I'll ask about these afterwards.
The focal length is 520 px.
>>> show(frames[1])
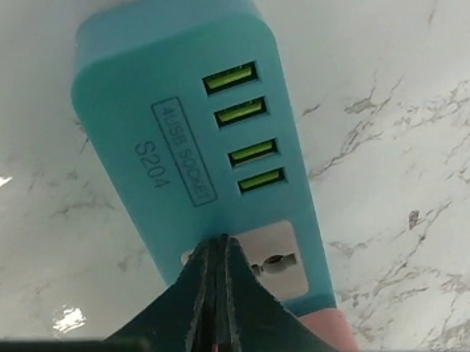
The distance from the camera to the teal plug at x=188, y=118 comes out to 125 millimetres.
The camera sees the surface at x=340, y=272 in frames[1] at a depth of 234 millimetres.
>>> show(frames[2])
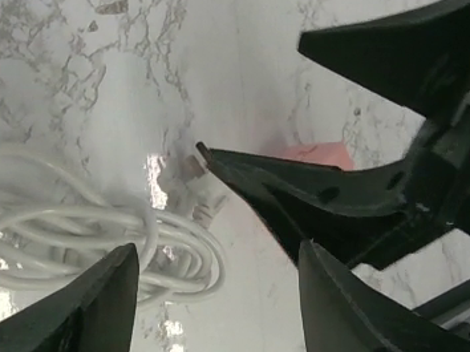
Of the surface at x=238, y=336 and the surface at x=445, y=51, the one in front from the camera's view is the surface at x=445, y=51.
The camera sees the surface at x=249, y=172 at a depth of 224 millimetres.
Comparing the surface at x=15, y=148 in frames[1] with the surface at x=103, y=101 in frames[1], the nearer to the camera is the surface at x=103, y=101 in frames[1].
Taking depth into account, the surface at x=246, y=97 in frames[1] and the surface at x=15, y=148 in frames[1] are 69 millimetres apart.
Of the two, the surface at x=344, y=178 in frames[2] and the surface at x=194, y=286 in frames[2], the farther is the surface at x=194, y=286 in frames[2].
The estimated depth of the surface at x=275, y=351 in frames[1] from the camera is 74 millimetres.
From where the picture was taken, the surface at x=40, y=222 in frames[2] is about 289 millimetres away.
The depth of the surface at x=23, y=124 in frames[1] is 144 millimetres.
